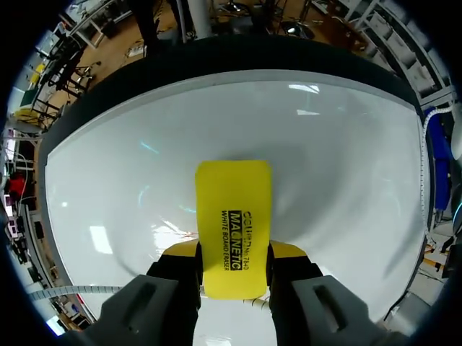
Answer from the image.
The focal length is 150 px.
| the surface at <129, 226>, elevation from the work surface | 0.000 meters. |
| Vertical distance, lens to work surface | 0.122 meters. |
